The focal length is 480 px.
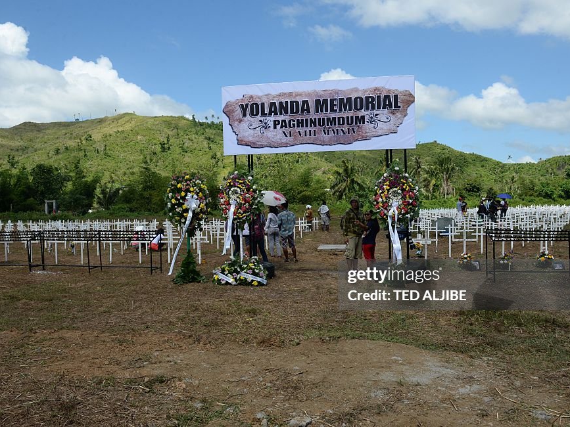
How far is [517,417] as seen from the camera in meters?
4.08

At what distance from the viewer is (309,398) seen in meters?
4.52

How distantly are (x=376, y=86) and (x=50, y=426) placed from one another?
10161mm

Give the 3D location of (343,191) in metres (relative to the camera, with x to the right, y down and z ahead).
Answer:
(5.32, -2.01, 44.25)

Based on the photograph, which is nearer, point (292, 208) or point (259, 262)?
point (259, 262)

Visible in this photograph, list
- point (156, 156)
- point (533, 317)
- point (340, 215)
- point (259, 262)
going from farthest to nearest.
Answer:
point (156, 156), point (340, 215), point (259, 262), point (533, 317)

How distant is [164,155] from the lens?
254 feet

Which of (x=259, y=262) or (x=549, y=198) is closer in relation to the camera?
(x=259, y=262)

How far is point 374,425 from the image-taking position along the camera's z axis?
13.1 feet

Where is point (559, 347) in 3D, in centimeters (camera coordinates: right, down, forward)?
(330, 161, 592)

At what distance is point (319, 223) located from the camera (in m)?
28.4

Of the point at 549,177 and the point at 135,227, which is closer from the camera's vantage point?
the point at 135,227

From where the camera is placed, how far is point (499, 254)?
47.6 ft

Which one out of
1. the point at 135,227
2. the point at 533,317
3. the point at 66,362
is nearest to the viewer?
the point at 66,362

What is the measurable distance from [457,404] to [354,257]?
6.17 meters

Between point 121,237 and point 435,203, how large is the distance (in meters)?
31.2

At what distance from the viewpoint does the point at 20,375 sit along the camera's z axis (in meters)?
5.16

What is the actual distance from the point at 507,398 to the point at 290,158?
6133cm

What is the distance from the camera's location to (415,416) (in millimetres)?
4133

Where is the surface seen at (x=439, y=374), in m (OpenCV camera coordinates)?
(1.61, 1.67, 5.08)

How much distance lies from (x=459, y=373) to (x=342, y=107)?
8.26 meters

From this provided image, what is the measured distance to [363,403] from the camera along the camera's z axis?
4.39 meters

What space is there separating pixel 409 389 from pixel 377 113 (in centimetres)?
842
